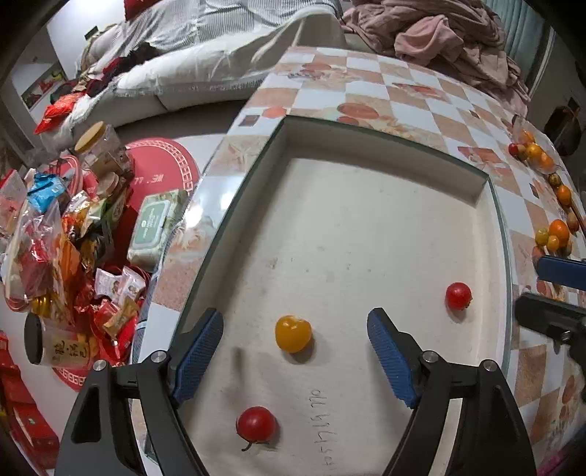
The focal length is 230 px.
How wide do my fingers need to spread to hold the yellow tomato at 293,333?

2 centimetres.

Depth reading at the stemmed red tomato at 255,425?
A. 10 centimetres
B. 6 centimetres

A.

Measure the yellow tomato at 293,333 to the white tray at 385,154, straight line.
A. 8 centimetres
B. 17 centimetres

B.

